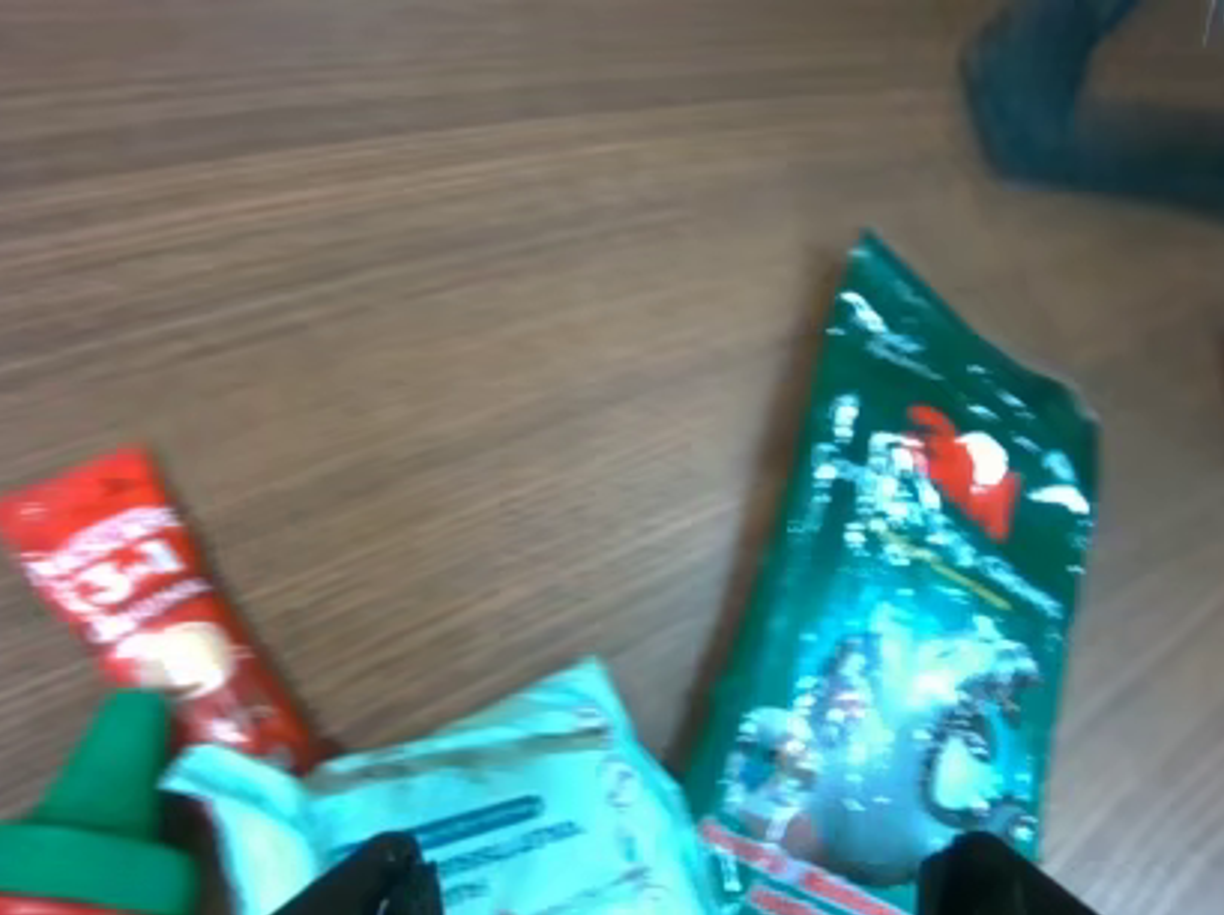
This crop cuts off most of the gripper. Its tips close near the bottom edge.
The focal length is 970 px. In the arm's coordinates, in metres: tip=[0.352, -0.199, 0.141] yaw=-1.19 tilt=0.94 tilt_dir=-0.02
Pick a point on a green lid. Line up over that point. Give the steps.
Green lid: at (82, 853)
Spot straight below the gripper: (363, 903)
Offset right in the image ≈ -0.057 m
Offset up in the image ≈ 0.006 m
Image right, in the arm's axes = (cos(yaw), sin(yaw)) = (cos(-1.19), sin(-1.19)) = (0.372, -0.928)
Image up, in the arm's axes = (-sin(yaw), cos(yaw)) = (0.928, 0.372)
Move = offset right × image right + offset up × image up = -0.057 × (0.372, -0.928) + 0.006 × (0.928, 0.372) = (-0.016, 0.055) m
Goal = tip + move = (0.352, -0.199) + (-0.016, 0.055) = (0.336, -0.144) m
Distance to move = √((-0.016)² + 0.055²) = 0.057 m
Lined up before moving (within 0.02 m)? 0.057 ≥ 0.02, so no
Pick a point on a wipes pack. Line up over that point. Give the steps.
Wipes pack: at (534, 802)
Spot straight below the gripper: (363, 903)
Offset right in the image ≈ 0.025 m
Offset up in the image ≈ 0.020 m
Image right, in the arm's axes = (cos(yaw), sin(yaw)) = (cos(-1.19), sin(-1.19)) = (0.372, -0.928)
Image up, in the arm's axes = (-sin(yaw), cos(yaw)) = (0.928, 0.372)
Move = offset right × image right + offset up × image up = 0.025 × (0.372, -0.928) + 0.020 × (0.928, 0.372) = (0.028, -0.016) m
Goal = tip + move = (0.352, -0.199) + (0.028, -0.016) = (0.380, -0.215) m
Distance to move = √(0.028² + (-0.016)²) = 0.032 m
Lined up before moving (within 0.02 m)? 0.032 ≥ 0.02, so no
